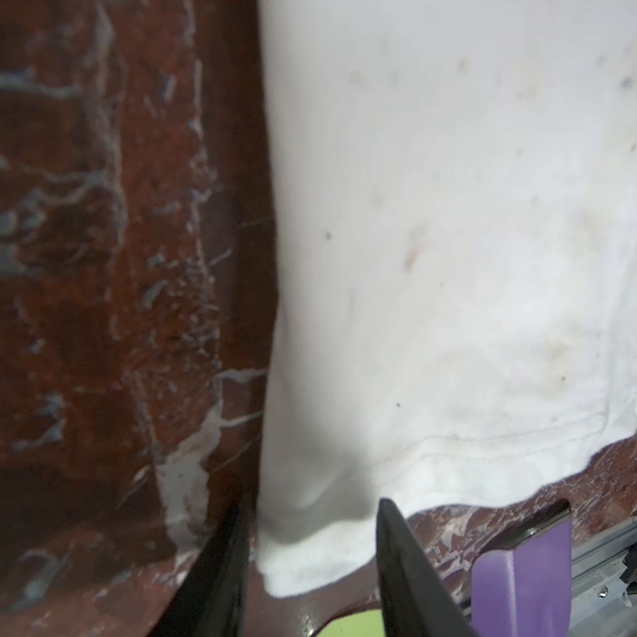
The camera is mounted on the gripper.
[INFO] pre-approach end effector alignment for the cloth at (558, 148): Right 0.047 metres, up 0.080 metres
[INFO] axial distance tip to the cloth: 0.013 metres
